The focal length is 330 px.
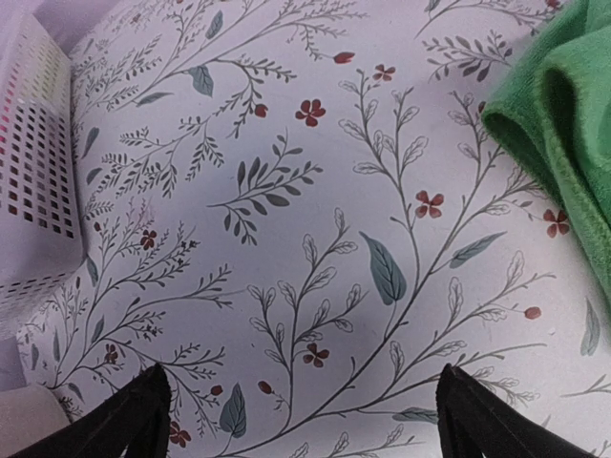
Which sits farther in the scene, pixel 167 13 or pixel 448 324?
pixel 167 13

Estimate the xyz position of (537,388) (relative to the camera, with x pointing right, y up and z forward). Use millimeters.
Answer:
(104, -73, 106)

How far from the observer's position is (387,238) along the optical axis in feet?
0.471

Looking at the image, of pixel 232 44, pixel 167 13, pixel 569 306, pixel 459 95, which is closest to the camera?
pixel 569 306

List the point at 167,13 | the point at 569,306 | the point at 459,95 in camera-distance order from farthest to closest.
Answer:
1. the point at 167,13
2. the point at 459,95
3. the point at 569,306

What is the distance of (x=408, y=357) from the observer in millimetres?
131

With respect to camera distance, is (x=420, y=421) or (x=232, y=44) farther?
(x=232, y=44)

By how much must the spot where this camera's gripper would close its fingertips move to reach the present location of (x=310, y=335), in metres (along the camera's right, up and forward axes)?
(0.003, 0.000, 0.054)

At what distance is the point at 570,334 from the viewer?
0.346 ft

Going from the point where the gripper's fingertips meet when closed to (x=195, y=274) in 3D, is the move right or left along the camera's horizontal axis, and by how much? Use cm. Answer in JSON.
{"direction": "left", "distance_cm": 6.1}

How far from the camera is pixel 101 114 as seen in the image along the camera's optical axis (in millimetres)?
246

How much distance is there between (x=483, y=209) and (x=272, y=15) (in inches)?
7.20

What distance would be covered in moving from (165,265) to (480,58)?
0.216m

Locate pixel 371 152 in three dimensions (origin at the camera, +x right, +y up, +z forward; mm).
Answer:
(33, 35, 153)

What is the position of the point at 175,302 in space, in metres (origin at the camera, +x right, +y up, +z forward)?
(-0.075, -0.046, 0.178)

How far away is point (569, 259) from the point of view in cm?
11.1

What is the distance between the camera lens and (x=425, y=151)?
0.472 feet

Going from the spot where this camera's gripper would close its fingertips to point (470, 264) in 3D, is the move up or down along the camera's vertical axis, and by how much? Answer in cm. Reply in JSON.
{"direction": "up", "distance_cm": 3.4}

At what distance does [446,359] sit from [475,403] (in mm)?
60

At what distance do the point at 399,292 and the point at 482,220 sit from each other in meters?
0.049

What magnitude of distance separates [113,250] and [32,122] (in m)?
0.130

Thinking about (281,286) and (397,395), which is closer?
(397,395)

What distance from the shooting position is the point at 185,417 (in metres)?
0.163

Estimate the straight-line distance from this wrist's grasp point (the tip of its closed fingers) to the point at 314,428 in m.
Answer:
0.066

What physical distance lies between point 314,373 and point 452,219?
0.095 metres

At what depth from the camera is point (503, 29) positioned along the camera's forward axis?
137 millimetres

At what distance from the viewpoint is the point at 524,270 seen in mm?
119
